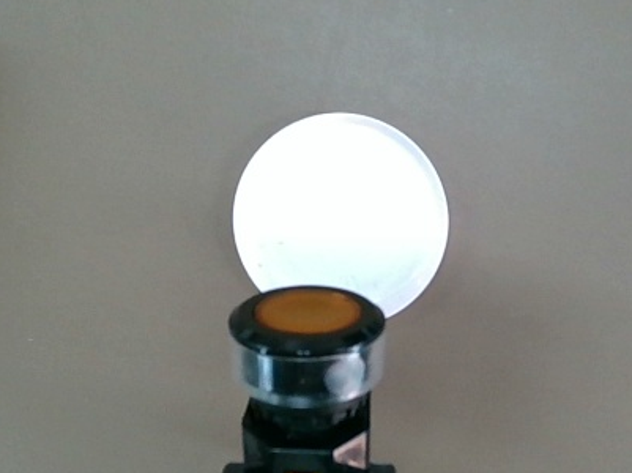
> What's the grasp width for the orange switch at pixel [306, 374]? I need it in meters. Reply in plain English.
Side to side, the width of the orange switch at pixel [306, 374] is about 0.032 m.
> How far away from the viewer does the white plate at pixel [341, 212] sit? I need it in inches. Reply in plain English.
The white plate at pixel [341, 212] has a depth from the camera of 21.1 in.
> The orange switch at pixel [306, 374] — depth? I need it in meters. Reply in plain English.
Seen from the camera, the orange switch at pixel [306, 374] lies at a depth of 0.130 m.
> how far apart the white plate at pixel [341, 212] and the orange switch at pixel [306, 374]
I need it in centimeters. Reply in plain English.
The vector from the white plate at pixel [341, 212] to the orange switch at pixel [306, 374] has a length of 41.3 cm.
